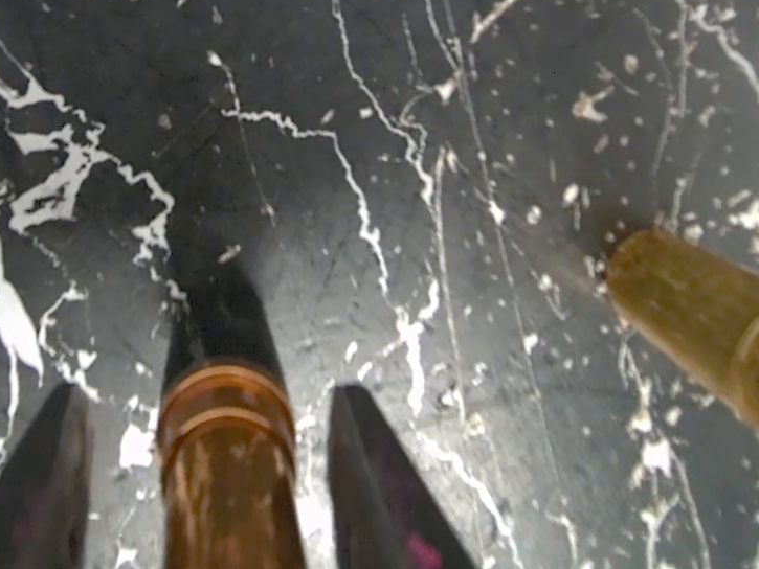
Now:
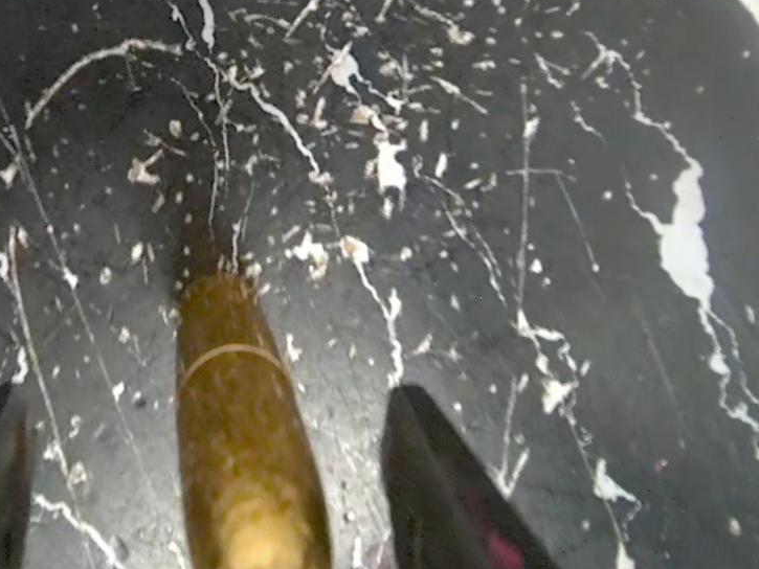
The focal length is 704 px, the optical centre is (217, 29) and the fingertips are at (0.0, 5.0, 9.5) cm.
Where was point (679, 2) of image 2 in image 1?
out of view
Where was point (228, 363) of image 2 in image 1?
out of view
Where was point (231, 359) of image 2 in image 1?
out of view
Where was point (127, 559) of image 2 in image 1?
[514, 525]
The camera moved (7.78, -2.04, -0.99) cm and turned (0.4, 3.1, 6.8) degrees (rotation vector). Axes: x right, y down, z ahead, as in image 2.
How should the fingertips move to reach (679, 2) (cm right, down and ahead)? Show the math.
Same point in image 1: out of view, so can't triangulate
Depth by eye ≈ 15.1 cm
Right of the camera = (x - centre x) · depth / focal length = (679 - 217) · 15.1 / 704 = 9.9 cm
Down from the camera = (y - centre y) · depth / focal length = (2 - 29) · 15.1 / 704 = -0.6 cm
Offset = (right, down, depth) - fingertips = (9.9, -0.6, 15.1) - (0.0, 5.0, 9.5) = (9.9, -5.6, 5.6) cm
Would the fingertips close on that exact spot? no
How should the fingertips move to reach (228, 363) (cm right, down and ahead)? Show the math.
Same point in image 1: out of view, so can't triangulate
Depth by eye ≈ 10.8 cm
Right of the camera ≈ 0.2 cm
Down from the camera ≈ 4.8 cm
Offset = (right, down, depth) - fingertips = (0.2, 4.8, 10.8) - (0.0, 5.0, 9.5) = (0.2, -0.2, 1.3) cm
Would the fingertips close on that exact spot? maybe
